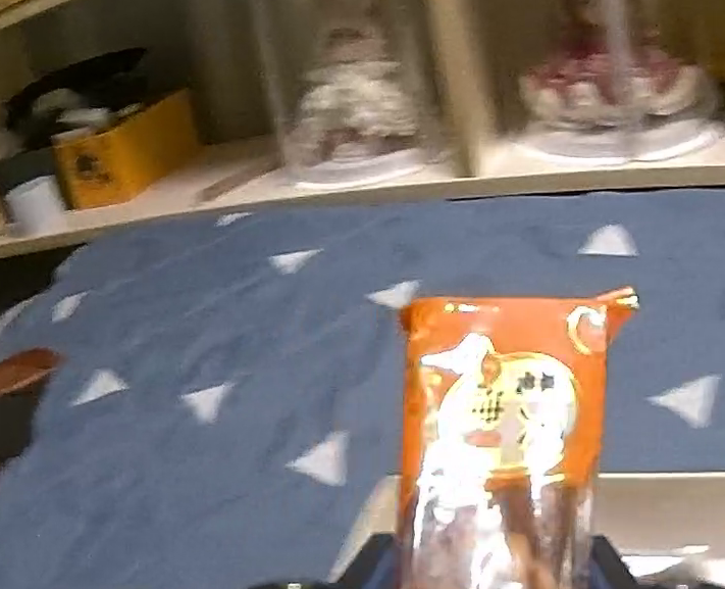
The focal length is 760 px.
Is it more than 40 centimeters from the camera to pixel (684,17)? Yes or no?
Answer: Yes
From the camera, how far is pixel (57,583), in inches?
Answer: 15.7 inches
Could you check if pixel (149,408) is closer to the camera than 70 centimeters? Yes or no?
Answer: Yes
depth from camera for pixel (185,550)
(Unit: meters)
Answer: 0.403 meters
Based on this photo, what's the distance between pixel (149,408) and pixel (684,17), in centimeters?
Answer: 56.3 centimeters
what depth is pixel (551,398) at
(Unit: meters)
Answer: 0.145 meters
